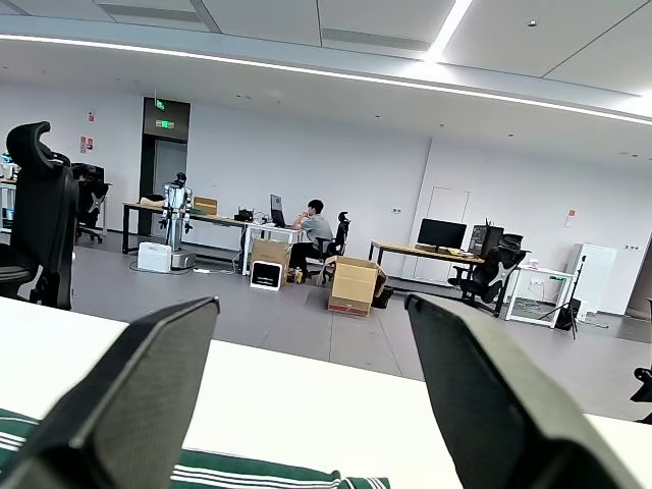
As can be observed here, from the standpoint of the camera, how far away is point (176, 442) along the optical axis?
76mm

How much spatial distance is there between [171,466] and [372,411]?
12.88 inches

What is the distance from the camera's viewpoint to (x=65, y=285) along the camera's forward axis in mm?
1164

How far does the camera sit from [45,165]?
1.072 m

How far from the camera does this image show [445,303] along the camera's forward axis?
8.2cm

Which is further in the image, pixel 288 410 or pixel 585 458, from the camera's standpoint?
pixel 288 410

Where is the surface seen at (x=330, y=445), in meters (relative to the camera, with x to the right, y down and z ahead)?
(0.008, 0.173, 0.304)

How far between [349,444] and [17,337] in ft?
1.484

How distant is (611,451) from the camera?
4.6 cm

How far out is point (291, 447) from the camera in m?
0.294

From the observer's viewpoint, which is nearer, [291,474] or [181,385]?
[181,385]

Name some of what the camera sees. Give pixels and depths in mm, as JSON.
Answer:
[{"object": "shirt", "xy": [205, 472], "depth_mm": 253}]

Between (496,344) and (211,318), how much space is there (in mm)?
76

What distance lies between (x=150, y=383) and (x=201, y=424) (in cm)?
28.6

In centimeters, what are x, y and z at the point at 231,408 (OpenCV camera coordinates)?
(-9.8, 15.0, 33.5)

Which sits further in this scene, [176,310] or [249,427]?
[249,427]

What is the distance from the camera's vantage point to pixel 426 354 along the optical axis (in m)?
0.086

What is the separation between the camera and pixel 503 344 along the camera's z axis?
6.5 cm
